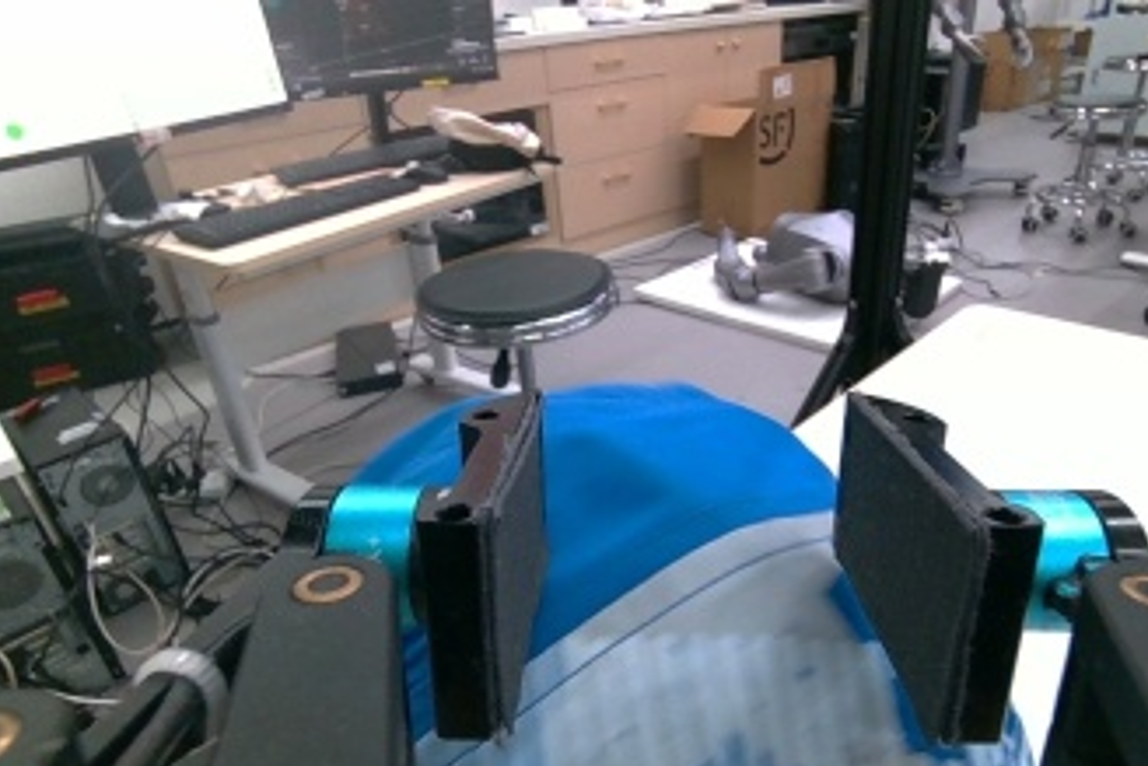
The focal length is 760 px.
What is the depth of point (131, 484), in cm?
135.8
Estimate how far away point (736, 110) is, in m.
2.909
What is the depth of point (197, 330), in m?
1.520
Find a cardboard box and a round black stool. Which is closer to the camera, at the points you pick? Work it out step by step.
Cardboard box: pixel (764, 131), depth ≈ 290.9 cm
Round black stool: pixel (512, 299), depth ≈ 114.0 cm
Comparison: 114.0 < 290.9
Answer: round black stool
